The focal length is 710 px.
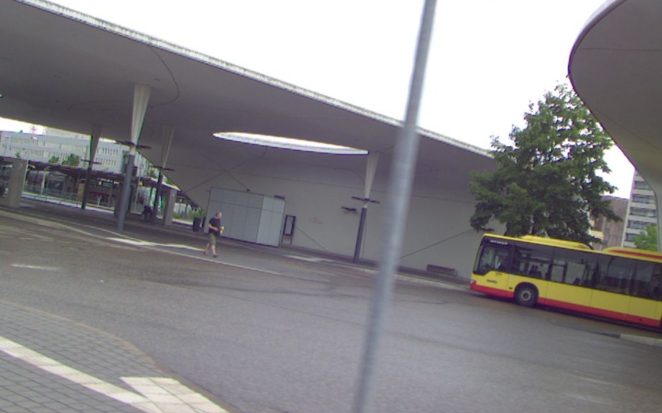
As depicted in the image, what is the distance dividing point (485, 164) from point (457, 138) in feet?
11.8

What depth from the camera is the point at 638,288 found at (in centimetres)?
2977

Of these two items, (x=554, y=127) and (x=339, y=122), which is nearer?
(x=554, y=127)

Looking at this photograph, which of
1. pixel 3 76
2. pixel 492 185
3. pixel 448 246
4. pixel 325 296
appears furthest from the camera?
pixel 448 246

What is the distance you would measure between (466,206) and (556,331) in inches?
1159

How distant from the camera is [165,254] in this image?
24.7 m

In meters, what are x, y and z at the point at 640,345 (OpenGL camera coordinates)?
(8.71, -3.78, -19.67)

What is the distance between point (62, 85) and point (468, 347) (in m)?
32.2

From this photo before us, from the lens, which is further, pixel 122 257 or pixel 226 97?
pixel 226 97

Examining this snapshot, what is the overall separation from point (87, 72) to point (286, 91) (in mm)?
9514

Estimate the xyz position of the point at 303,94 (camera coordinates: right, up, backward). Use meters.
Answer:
(-1.23, 4.81, -31.97)

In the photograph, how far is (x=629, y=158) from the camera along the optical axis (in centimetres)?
3253

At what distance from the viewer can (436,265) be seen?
49744 millimetres

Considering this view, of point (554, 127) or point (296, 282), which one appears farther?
point (554, 127)

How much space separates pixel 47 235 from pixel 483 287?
1841cm

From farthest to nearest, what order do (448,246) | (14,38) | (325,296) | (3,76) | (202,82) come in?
(448,246)
(3,76)
(202,82)
(14,38)
(325,296)

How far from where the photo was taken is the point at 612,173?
110ft

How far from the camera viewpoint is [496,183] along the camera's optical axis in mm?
34735

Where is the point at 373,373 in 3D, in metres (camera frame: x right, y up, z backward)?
(0.52, -1.98, -8.62)

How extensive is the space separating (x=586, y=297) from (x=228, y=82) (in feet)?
57.8

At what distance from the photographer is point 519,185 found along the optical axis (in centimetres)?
3185

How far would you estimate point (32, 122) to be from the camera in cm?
6350

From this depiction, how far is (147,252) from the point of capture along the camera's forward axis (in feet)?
80.1
